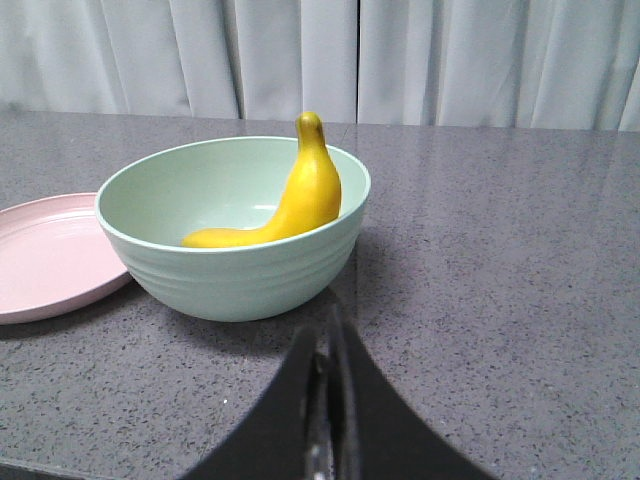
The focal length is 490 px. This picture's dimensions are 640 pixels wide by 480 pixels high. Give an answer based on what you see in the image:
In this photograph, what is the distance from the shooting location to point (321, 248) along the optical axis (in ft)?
1.006

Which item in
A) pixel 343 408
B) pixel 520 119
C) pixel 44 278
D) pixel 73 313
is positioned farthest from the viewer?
pixel 520 119

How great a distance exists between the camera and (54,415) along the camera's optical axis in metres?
0.303

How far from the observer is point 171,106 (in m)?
0.841

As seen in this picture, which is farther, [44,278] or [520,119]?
[520,119]

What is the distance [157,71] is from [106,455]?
675mm

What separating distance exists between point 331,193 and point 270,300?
80 mm

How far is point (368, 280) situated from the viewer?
0.414m

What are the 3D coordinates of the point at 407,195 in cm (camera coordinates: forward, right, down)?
(55.4, 10.2, -3.7)

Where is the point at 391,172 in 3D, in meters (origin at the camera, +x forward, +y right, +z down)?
(0.612, 0.093, -0.070)

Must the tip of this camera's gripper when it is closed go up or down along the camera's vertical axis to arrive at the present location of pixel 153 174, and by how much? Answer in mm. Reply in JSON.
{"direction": "up", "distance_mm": 77}

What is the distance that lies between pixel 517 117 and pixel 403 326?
1.651 ft

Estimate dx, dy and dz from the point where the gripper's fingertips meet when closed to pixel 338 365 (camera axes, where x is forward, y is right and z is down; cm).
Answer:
(-2.4, 0.1, -0.6)

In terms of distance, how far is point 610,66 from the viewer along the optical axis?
67.5cm

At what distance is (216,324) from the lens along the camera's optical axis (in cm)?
37.1

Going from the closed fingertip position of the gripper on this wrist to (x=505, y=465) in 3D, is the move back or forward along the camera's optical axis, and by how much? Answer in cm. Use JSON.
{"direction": "forward", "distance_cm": 14.8}

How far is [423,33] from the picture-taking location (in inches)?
27.51

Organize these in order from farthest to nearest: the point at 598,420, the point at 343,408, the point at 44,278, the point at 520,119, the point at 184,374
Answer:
the point at 520,119 → the point at 44,278 → the point at 184,374 → the point at 598,420 → the point at 343,408

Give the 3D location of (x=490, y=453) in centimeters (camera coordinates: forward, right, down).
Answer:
(27.1, 9.5, 12.3)

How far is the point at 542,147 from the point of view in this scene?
0.673 m

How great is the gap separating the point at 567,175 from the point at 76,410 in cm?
55.5

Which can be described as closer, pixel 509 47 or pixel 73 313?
pixel 73 313

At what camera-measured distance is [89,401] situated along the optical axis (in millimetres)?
311

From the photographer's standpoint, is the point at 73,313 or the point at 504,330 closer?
the point at 504,330

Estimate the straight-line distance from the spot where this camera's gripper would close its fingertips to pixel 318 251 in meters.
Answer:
0.191

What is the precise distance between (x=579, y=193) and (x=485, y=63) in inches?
9.96

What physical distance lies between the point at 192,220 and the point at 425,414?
257 millimetres
